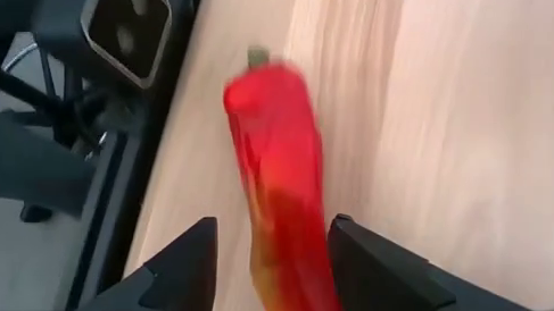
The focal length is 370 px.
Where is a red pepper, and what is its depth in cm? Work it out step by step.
Pixel: (283, 195)
Opposite edges: (252, 228), (324, 216)
Apparent span = sqrt((324 - 252)^2 + (228 - 216)^2) = 73 px
True span ≈ 2.4 cm
Depth = focal length * true span / apparent span = 370 * 2.4 / 73 = 12.2 cm
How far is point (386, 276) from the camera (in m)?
0.073
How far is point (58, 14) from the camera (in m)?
0.135
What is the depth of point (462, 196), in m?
0.134
